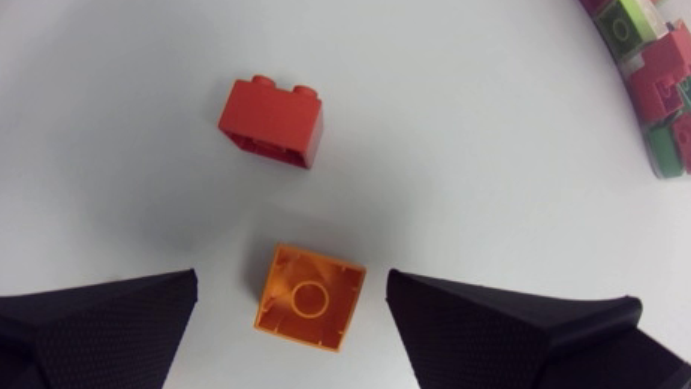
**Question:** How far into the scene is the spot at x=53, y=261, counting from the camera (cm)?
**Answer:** 12.7cm.

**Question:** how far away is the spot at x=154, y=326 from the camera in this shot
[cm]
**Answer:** 7.3cm.

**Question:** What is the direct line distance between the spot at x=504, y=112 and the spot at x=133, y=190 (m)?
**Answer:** 0.177m.

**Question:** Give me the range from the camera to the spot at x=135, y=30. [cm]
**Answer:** 14.2cm.

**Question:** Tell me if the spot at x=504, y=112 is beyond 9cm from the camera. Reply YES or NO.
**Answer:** YES.

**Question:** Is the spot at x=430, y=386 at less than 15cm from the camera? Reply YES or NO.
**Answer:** YES.

